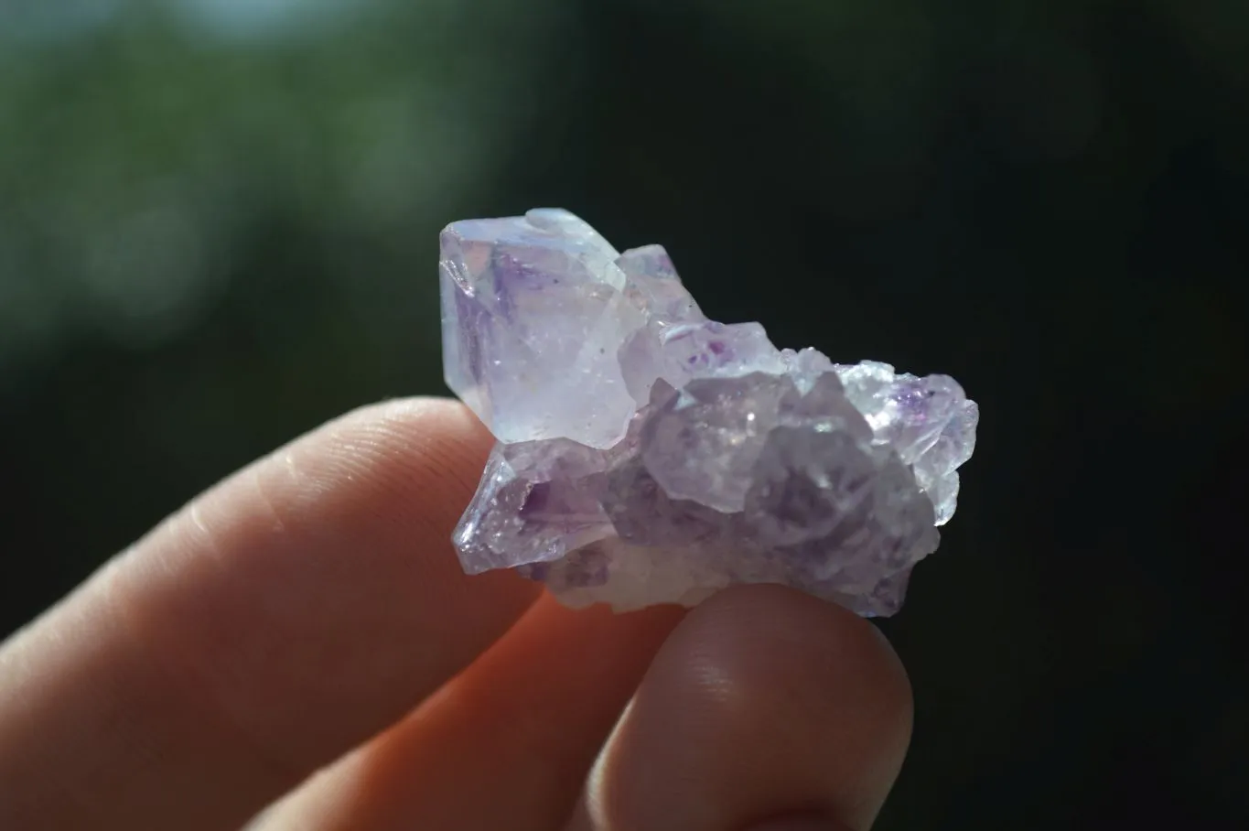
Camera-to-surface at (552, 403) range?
About 124 millimetres.
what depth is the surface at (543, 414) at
About 124 millimetres.
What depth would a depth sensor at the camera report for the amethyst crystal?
About 117 millimetres.
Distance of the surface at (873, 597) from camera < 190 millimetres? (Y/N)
Y.
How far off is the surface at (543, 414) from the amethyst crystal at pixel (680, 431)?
About 11 millimetres.
